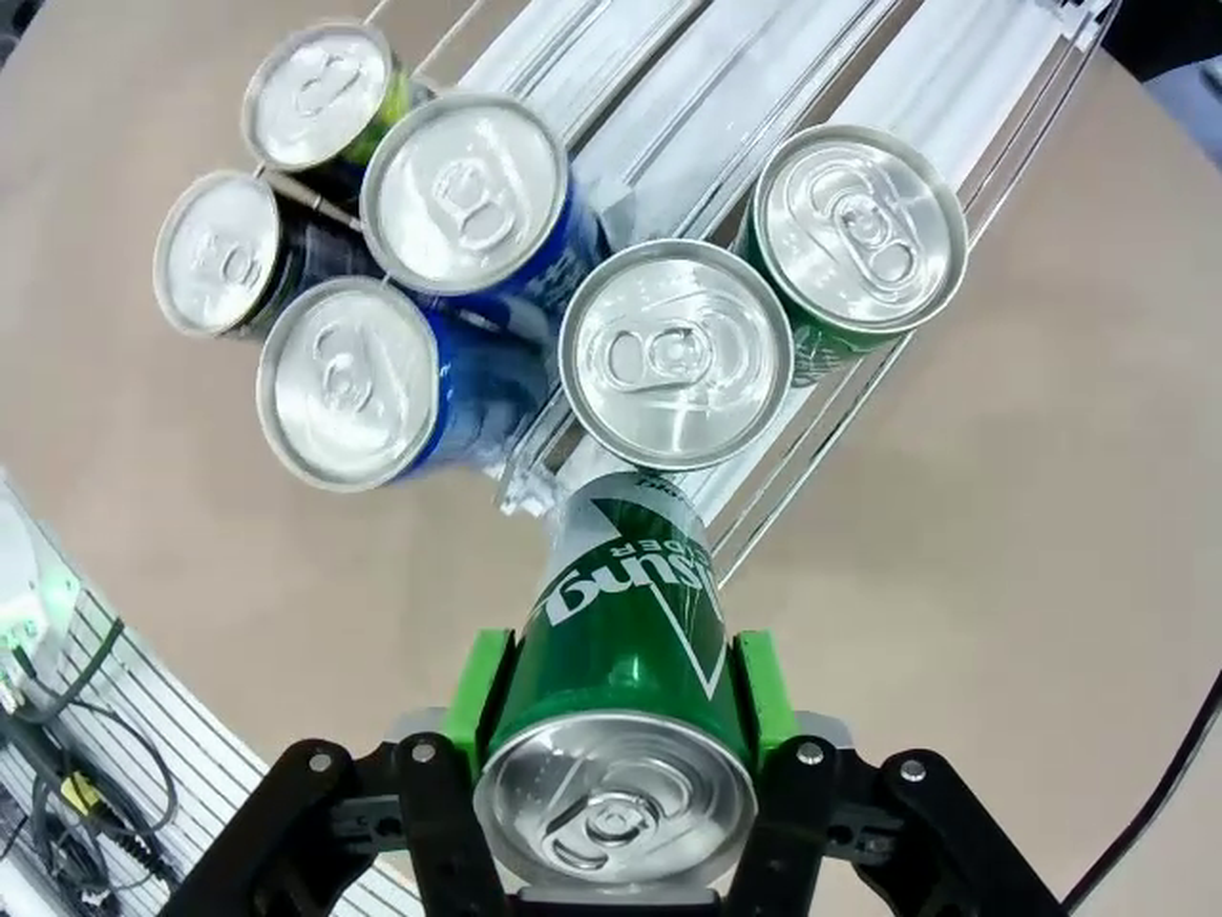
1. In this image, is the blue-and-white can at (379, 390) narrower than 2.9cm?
No
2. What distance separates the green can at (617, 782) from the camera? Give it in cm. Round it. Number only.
10
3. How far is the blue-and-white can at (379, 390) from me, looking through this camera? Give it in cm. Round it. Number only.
16
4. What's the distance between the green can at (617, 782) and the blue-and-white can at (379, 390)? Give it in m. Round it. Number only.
0.11
